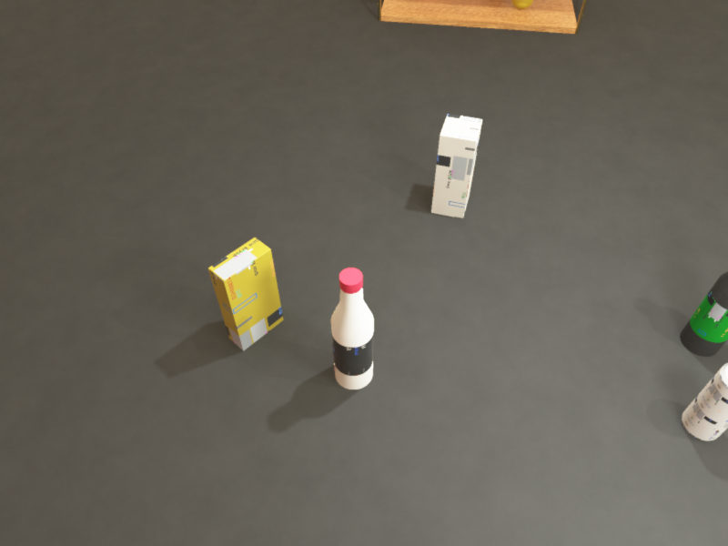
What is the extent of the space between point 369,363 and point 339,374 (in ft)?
0.167

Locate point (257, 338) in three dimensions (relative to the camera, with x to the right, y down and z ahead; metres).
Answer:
(-0.175, 0.109, 0.945)

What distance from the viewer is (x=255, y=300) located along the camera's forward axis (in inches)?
34.78

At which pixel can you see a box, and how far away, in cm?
(455, 165), 105.3 cm

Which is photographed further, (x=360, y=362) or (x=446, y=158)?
(x=446, y=158)

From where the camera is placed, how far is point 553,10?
173.4cm

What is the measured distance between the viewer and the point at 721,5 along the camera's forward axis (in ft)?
5.872

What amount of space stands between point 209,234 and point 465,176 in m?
0.504

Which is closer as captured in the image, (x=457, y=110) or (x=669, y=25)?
(x=457, y=110)

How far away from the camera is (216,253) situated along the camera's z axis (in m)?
1.080

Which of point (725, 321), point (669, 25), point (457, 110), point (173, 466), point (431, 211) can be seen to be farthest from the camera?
point (669, 25)

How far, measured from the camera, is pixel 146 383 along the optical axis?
0.893 m

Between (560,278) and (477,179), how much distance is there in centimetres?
30.3

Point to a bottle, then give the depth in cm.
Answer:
(352, 333), 77.8 cm

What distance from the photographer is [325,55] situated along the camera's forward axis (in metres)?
1.589

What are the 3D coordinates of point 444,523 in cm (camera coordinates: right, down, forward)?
(10.6, 33.0, 75.1)

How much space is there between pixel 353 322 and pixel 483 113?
83.1 cm

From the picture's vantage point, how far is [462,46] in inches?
63.69

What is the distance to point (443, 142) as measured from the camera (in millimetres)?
1025
